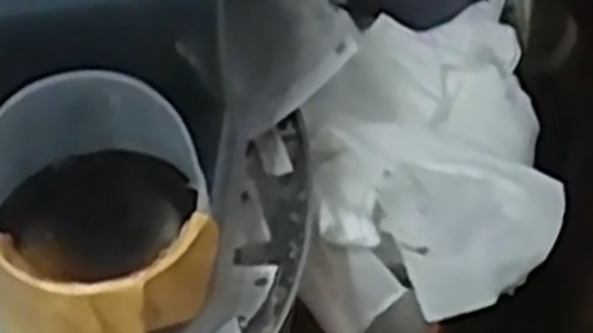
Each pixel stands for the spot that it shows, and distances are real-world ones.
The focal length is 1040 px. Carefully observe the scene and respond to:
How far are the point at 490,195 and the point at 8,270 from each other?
24.1 cm

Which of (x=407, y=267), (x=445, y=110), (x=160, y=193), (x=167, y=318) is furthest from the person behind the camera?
(x=445, y=110)

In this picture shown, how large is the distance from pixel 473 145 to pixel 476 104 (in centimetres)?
2.8

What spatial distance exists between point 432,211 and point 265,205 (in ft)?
0.268

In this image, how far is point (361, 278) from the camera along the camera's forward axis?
511 millimetres

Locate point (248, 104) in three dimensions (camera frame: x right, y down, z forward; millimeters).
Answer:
(-24, -32, 538)

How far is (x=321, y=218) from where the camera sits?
494 mm

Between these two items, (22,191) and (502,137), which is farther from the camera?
(502,137)

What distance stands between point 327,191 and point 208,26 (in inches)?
4.67

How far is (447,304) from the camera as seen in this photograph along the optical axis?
49.8cm

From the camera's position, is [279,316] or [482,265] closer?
[279,316]

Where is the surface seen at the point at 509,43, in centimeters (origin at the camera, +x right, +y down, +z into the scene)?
(12.3, -7.1, 59.2)

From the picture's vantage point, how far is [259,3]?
1.867 feet

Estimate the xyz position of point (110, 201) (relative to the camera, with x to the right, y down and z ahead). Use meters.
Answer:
(-0.080, 0.015, 0.457)

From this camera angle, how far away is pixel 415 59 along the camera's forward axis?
1.920 ft

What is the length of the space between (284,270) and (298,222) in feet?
0.089

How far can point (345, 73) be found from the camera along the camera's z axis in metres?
0.581

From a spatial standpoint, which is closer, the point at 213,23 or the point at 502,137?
the point at 213,23

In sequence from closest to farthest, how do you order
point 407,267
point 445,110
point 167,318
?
point 167,318, point 407,267, point 445,110

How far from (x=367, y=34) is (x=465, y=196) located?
13.5 cm

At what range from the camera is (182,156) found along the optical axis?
429 millimetres

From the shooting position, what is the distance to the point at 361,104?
1.887 feet

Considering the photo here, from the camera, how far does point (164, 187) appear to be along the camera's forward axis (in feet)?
1.468
